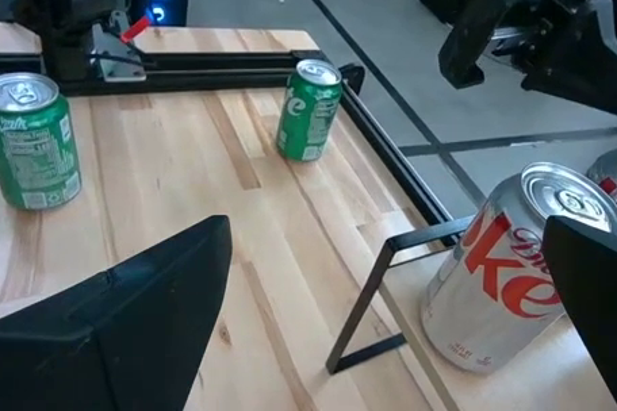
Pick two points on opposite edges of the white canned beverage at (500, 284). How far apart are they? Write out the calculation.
Actual size ≈ 12.7 cm
Endpoints: (445, 355), (585, 178)
Size in pixels = √((585 - 445)² + (355 - 178)²) = 226 px
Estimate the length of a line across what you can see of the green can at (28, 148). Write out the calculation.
Actual size ≈ 12.4 cm
Endpoints: (16, 73), (39, 208)
Size in pixels = √((39 - 16)² + (208 - 73)²) = 137 px
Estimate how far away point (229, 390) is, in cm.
35.0
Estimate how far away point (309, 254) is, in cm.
47.2
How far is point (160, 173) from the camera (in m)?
0.50
